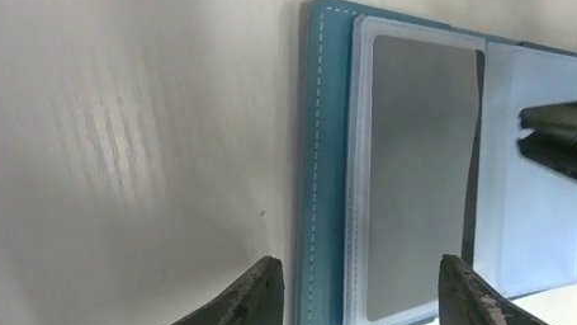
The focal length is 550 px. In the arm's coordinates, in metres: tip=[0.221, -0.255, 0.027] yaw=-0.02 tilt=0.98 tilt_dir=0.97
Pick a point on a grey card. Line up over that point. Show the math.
Grey card: at (426, 97)
Going straight down, the gripper lands at: (326, 258)
Gap right in the picture ≈ 0.035 m
Gap up in the picture ≈ 0.048 m
Picture right, in the arm's axes = (cos(yaw), sin(yaw)) = (cos(-0.02), sin(-0.02)) = (1.000, -0.020)
Picture up, in the arm's axes = (-sin(yaw), cos(yaw)) = (0.020, 1.000)
Move = gap right · picture right + gap up · picture up = 0.035 · (1.000, -0.020) + 0.048 · (0.020, 1.000) = (0.036, 0.047) m
Goal = tip + move = (0.221, -0.255) + (0.036, 0.047) = (0.257, -0.208) m
Length of the move = √(0.036² + 0.047²) = 0.059 m
Lined up already (within 0.02 m)? 0.059 ≥ 0.02, so no
